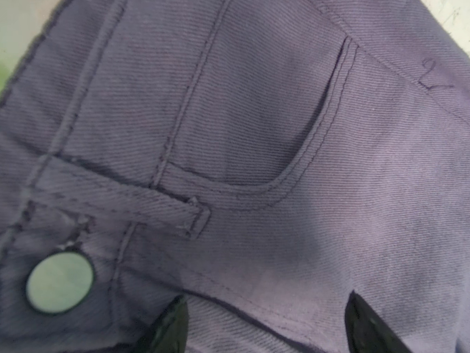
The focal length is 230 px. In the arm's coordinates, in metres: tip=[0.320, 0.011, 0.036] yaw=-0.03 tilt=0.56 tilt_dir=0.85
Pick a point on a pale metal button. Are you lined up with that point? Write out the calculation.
Pale metal button: at (71, 274)
Where the gripper would land: (249, 283)
Error right in the picture ≈ -0.069 m
Error up in the picture ≈ 0.016 m
Picture right, in the arm's axes = (cos(yaw), sin(yaw)) = (cos(-0.03), sin(-0.03)) = (1.000, -0.030)
Picture up, in the arm's axes = (-sin(yaw), cos(yaw)) = (0.030, 1.000)
Move = error right · picture right + error up · picture up = -0.069 · (1.000, -0.030) + 0.016 · (0.030, 1.000) = (-0.069, 0.018) m
New position = tip + move = (0.320, 0.011) + (-0.069, 0.018) = (0.251, 0.029) m
Length of the move = √((-0.069)² + 0.018²) = 0.071 m
Lined up (within 0.02 m)? 0.071 ≥ 0.02, so no
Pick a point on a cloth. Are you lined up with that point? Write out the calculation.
Cloth: at (243, 104)
Where the gripper would land: (249, 283)
Error right in the picture ≈ -0.002 m
Error up in the picture ≈ 0.078 m
Picture right, in the arm's axes = (cos(yaw), sin(yaw)) = (cos(-0.03), sin(-0.03)) = (1.000, -0.030)
Picture up, in the arm's axes = (-sin(yaw), cos(yaw)) = (0.030, 1.000)
Move = error right · picture right + error up · picture up = -0.002 · (1.000, -0.030) + 0.078 · (0.030, 1.000) = (0.000, 0.078) m
New position = tip + move = (0.320, 0.011) + (0.000, 0.078) = (0.320, 0.089) m
Length of the move = √(0.000² + 0.078²) = 0.078 m
Lined up (within 0.02 m)? 0.078 ≥ 0.02, so no
